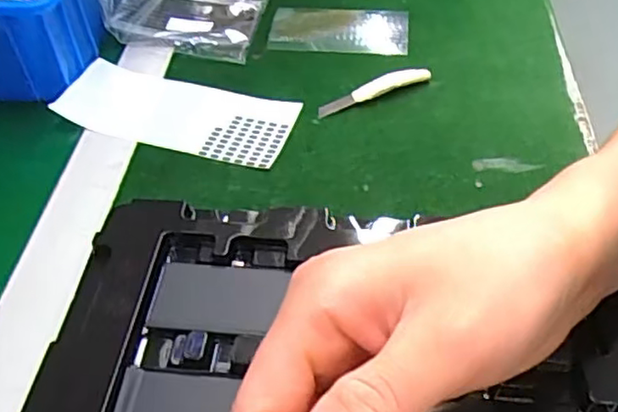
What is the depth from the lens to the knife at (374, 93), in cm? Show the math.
Opposite edges: (317, 110), (430, 70)
Physical span across the view ≈ 8.4 cm
Span in pixels = √((430 − 317)² + (110 − 70)²) = 120 px
Focal length ≈ 640 px
Distance = focal length × physical span / span in pixels = 640 × 8.4 / 120 = 44.8 cm
